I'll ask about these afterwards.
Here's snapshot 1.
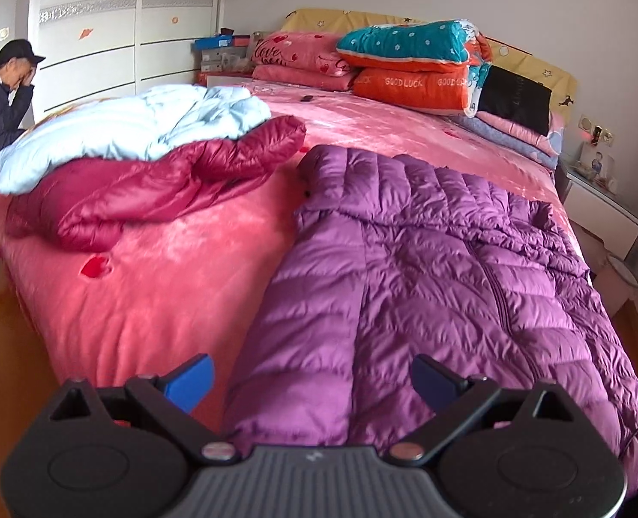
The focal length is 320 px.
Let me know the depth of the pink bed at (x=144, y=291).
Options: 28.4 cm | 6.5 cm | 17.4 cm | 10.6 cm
28.4 cm
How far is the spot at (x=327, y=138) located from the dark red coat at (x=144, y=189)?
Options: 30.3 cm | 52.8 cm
52.8 cm
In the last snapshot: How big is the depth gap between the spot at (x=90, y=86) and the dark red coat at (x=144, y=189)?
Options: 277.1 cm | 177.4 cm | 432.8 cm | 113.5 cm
113.5 cm
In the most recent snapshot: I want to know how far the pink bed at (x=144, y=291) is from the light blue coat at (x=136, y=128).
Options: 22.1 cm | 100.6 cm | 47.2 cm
22.1 cm
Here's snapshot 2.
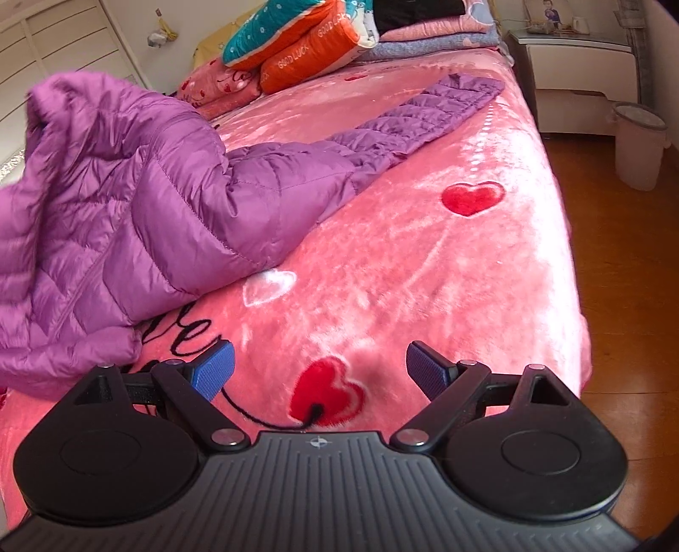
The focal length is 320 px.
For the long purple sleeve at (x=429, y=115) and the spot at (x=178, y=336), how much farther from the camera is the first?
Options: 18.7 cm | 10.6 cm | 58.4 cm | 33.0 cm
10.6 cm
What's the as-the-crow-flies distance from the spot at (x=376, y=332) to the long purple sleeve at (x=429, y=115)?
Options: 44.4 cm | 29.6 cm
29.6 cm
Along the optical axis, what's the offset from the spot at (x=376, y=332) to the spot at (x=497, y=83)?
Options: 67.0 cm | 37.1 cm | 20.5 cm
20.5 cm
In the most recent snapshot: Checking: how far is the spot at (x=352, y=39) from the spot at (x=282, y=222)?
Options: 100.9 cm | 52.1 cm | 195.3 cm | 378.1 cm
100.9 cm
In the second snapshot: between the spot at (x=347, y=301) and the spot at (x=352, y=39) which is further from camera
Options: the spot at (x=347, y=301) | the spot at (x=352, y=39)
the spot at (x=352, y=39)
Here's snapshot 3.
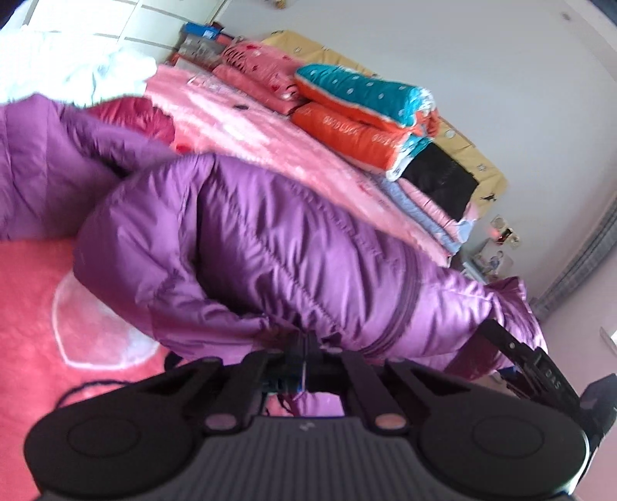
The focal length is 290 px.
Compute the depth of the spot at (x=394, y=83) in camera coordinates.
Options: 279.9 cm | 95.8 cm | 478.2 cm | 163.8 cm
95.8 cm
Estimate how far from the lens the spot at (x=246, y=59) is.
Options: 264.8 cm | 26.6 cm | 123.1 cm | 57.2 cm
123.1 cm
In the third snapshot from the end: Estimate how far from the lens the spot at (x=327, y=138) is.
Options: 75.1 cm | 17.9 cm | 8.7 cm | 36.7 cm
75.1 cm
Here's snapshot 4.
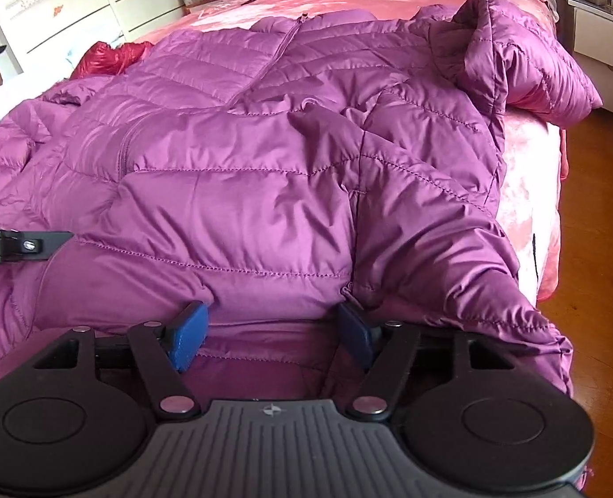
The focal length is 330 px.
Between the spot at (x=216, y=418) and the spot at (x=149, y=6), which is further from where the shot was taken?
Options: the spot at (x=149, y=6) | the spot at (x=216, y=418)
the spot at (x=149, y=6)
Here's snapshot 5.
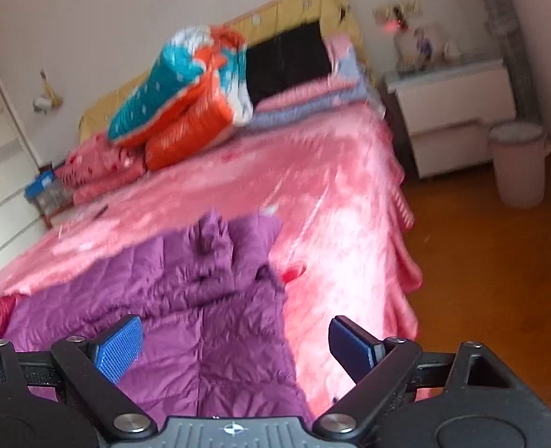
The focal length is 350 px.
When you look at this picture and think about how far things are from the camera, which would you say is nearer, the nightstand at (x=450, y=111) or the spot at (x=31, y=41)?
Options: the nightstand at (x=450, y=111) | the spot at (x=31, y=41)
the nightstand at (x=450, y=111)
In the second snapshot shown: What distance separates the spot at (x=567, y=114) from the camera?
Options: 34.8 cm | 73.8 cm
73.8 cm
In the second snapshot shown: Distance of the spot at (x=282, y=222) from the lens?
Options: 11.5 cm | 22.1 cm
22.1 cm
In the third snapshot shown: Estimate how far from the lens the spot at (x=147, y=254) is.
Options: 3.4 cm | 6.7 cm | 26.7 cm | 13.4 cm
13.4 cm
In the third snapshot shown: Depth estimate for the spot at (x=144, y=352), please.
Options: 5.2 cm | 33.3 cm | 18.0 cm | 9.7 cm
18.0 cm
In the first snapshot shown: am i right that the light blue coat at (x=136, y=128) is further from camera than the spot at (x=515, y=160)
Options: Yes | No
No
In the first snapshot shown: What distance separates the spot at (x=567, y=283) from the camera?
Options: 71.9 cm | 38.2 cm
38.2 cm
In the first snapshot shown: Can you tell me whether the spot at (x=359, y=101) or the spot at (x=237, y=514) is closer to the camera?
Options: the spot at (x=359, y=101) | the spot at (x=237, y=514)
the spot at (x=237, y=514)
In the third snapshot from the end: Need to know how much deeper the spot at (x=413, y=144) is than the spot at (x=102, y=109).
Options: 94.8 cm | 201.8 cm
94.8 cm
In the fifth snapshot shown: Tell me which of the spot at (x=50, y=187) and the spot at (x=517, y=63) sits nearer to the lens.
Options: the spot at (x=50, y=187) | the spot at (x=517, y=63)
the spot at (x=517, y=63)
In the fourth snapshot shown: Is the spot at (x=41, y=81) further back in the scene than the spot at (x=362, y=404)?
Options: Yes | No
Yes
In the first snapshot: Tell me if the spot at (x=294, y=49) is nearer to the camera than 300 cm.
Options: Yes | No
Yes
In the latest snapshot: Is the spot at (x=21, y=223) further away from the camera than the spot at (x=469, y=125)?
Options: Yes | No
Yes
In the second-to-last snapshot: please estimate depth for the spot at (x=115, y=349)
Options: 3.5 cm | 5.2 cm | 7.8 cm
7.8 cm
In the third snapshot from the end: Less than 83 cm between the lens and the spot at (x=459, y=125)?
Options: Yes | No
No
